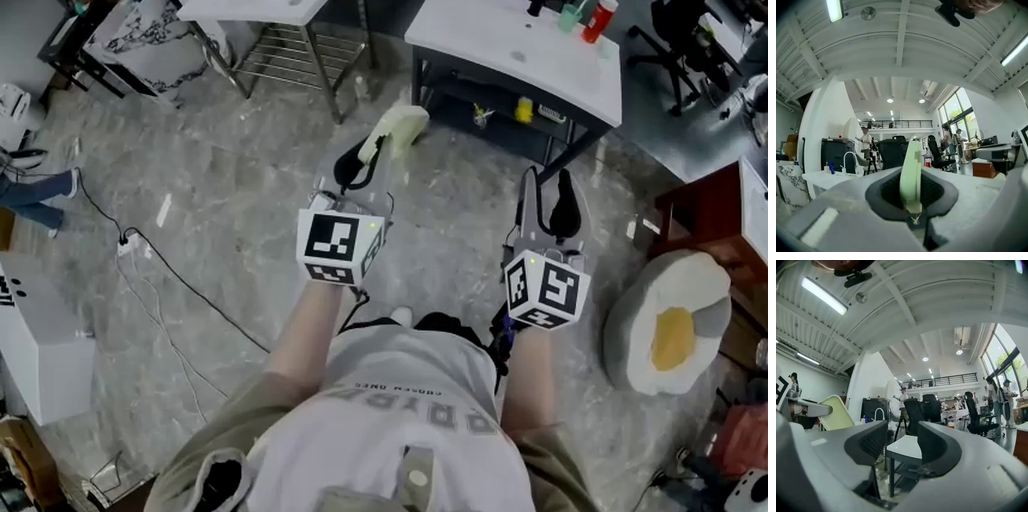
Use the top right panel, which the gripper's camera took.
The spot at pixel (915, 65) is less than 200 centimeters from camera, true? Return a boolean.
True
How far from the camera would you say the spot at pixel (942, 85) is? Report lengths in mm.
It's about 4409 millimeters away.
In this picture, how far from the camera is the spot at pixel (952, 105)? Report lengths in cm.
455.7 centimeters, roughly.
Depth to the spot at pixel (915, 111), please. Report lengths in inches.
Maybe 280.3 inches.
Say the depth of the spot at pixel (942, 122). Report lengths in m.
The spot at pixel (942, 122) sits about 5.868 meters away.
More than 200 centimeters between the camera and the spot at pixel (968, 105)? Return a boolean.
True
